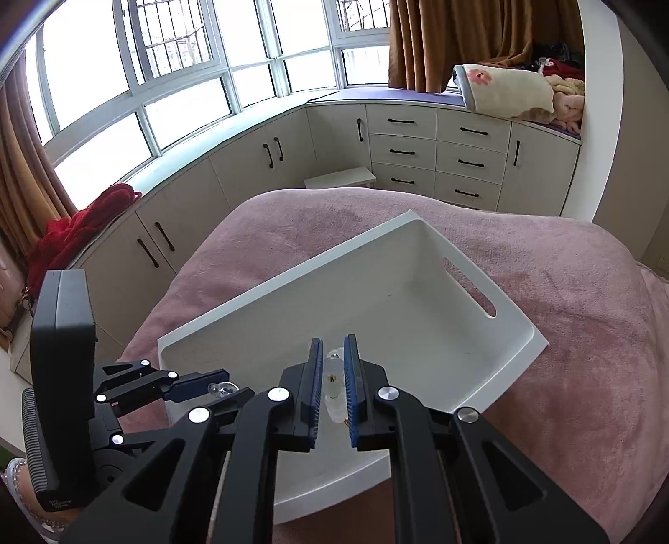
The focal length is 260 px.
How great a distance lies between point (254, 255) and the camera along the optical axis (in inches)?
14.81

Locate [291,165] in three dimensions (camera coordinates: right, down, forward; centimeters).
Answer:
(-22.1, -59.0, 124.1)

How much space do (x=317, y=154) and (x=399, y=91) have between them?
624 millimetres

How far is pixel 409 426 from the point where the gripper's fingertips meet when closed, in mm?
72

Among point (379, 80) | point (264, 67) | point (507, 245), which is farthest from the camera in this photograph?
point (264, 67)

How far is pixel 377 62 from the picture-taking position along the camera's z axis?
1.286m

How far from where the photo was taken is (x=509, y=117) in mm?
737

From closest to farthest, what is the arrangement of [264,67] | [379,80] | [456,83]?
1. [456,83]
2. [379,80]
3. [264,67]

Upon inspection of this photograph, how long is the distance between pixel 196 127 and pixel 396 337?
171.8 centimetres

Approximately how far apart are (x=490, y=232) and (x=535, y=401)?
23.5 cm

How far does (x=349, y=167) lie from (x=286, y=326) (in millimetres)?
1312

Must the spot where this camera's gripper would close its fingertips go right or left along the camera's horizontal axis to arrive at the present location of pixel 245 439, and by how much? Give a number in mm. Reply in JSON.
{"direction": "left", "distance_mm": 24}

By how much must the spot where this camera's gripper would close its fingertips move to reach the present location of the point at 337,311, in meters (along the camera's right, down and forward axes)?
(0.002, -0.001, 0.143)

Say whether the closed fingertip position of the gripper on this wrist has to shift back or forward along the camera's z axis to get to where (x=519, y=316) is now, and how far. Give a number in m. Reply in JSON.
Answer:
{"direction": "forward", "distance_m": 0.033}

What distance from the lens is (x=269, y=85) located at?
5.295 ft

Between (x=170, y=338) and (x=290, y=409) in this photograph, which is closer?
(x=290, y=409)

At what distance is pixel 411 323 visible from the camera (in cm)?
27.7

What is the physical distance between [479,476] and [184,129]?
5.851 ft

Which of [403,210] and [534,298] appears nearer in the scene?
[534,298]

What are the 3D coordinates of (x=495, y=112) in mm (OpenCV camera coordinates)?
(679, -694, 752)

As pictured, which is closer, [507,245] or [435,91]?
[507,245]

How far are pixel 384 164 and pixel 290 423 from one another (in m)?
1.376

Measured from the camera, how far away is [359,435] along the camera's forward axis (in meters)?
0.062

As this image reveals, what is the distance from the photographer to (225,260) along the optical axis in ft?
1.277

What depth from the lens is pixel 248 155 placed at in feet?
3.202

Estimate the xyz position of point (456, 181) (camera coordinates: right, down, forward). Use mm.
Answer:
(616, -484, 1120)

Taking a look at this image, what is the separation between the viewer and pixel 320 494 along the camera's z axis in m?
0.112
